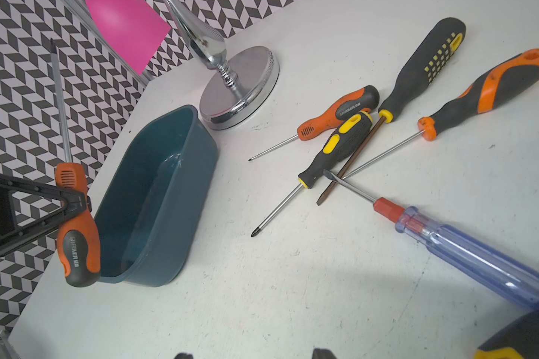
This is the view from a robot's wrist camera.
Q: Would `dist(the blue-handled screwdriver at pixel (500, 272)) > dist(the orange-handled screwdriver at pixel (363, 98))` evaluate to true, with dist measured from the camera?
A: no
Q: Starting at the blue-handled screwdriver at pixel (500, 272) and applying the offset to the orange-handled screwdriver at pixel (363, 98) twice, on which side of the orange-handled screwdriver at pixel (363, 98) do you land, right or left?
A: left
Q: For a time-of-flight sensor at the lens, would the blue-handled screwdriver at pixel (500, 272) or the black-handled screwdriver at pixel (440, 44) return its echo earlier? Answer the black-handled screwdriver at pixel (440, 44) or the blue-handled screwdriver at pixel (500, 272).
A: the blue-handled screwdriver
